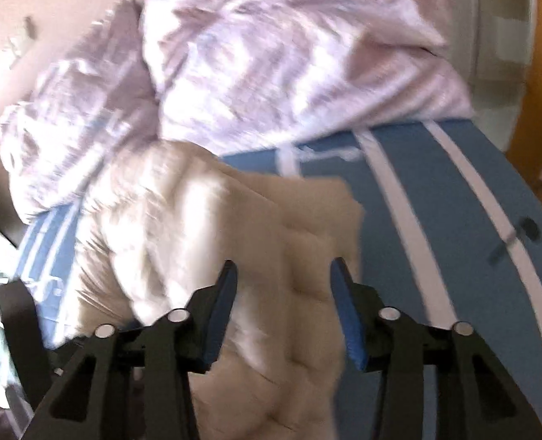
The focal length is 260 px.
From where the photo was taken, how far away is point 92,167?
45.9 cm

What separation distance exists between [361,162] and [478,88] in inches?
40.31

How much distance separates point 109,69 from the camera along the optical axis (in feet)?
1.207

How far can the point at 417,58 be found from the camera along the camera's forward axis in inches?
11.73

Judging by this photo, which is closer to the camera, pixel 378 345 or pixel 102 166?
pixel 378 345

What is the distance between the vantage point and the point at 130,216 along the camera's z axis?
20.2cm

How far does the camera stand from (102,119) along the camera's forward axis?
16.14 inches

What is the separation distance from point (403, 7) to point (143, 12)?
0.460 meters

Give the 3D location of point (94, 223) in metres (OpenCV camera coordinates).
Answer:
(-0.194, 0.007, 0.235)

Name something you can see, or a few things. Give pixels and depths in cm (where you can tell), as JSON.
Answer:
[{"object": "crumpled lilac duvet", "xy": [277, 64], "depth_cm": 32.0}, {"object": "jacket", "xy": [243, 247]}]

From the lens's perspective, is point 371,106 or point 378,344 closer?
point 378,344

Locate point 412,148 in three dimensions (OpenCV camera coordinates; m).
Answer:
(0.213, -0.106, 0.336)

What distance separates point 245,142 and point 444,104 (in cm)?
34.8

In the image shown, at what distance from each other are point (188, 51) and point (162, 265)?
1.094 ft

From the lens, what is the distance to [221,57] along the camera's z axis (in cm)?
32.6

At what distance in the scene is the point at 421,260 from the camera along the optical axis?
0.780 feet

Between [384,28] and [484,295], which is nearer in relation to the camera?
[484,295]

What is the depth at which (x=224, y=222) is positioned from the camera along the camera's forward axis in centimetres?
14.7
